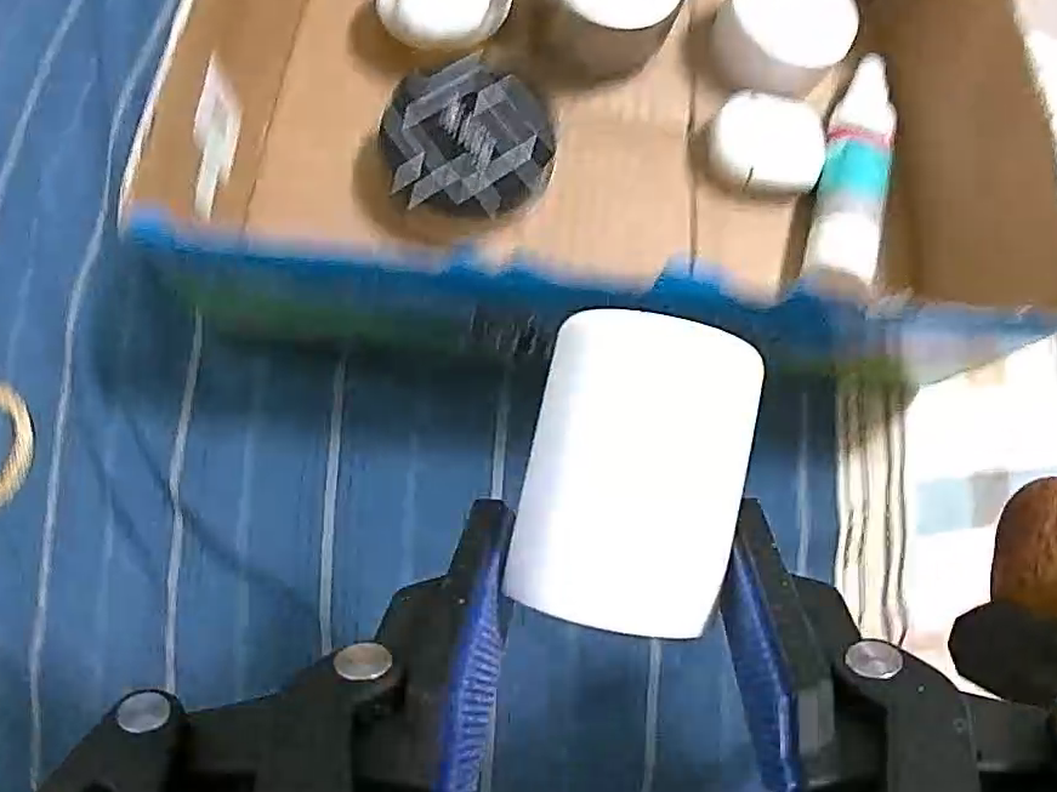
Prompt: Along the viewing direction, how far away is the cardboard box in millimetres? Roughly is fine. Number only.
Response: 301

Prompt: width check, the black round compact vs 100 millimeters: is it wider
Response: No

Prompt: What's the distance between the cardboard box seen at (x=257, y=187) and the black round compact seen at (x=467, y=137) in millimetres? Roughly is fine. Number only.
Response: 98

Prompt: Find the depth of the black round compact. Use millimetres. Roughly is fine. Number only.
Response: 300

